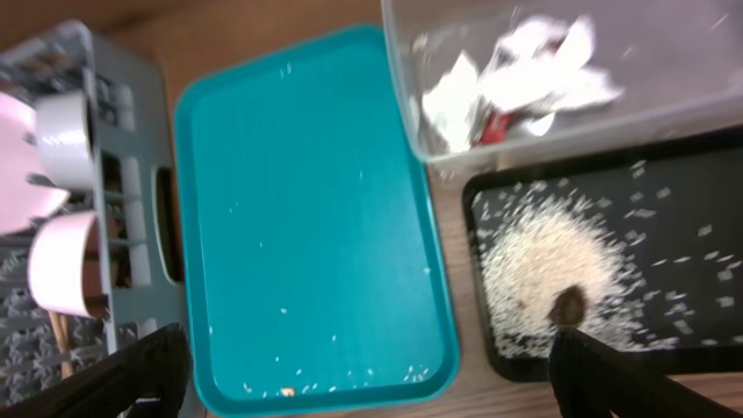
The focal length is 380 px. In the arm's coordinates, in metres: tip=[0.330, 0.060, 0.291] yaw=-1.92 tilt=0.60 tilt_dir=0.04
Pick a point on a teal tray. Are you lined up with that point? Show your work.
Teal tray: pixel (320, 317)
Where the gripper would land if lowered straight down: (441, 278)
Offset right in the picture ≈ -0.132 m
Offset up in the picture ≈ -0.047 m
Picture right, in the arm's axes = (cos(yaw), sin(yaw)) = (cos(-1.92), sin(-1.92)) = (-0.342, -0.940)
Picture up, in the arm's axes = (-sin(yaw), cos(yaw)) = (0.940, -0.342)
Move = offset right × picture right + offset up × picture up = -0.132 × (-0.342, -0.940) + (-0.047) × (0.940, -0.342) = (0.001, 0.140) m
Target = tip + move = (0.330, 0.060) + (0.001, 0.140) = (0.331, 0.200) m
Length of the move = √(0.001² + 0.140²) = 0.140 m
Lined up (within 0.02 m)? 0.140 ≥ 0.02, so no
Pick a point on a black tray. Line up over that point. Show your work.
Black tray: pixel (694, 164)
Where the gripper would land if lowered straight down: (441, 278)
Offset right in the picture ≈ 0.226 m
Offset up in the picture ≈ 0.106 m
Picture right, in the arm's axes = (cos(yaw), sin(yaw)) = (cos(-1.92), sin(-1.92)) = (-0.342, -0.940)
Picture up, in the arm's axes = (-sin(yaw), cos(yaw)) = (0.940, -0.342)
Move = offset right × picture right + offset up × picture up = 0.226 × (-0.342, -0.940) + 0.106 × (0.940, -0.342) = (0.022, -0.249) m
Target = tip + move = (0.330, 0.060) + (0.022, -0.249) = (0.352, -0.189) m
Length of the move = √(0.022² + (-0.249)²) = 0.250 m
Already lined up (within 0.02 m)? 0.250 ≥ 0.02, so no
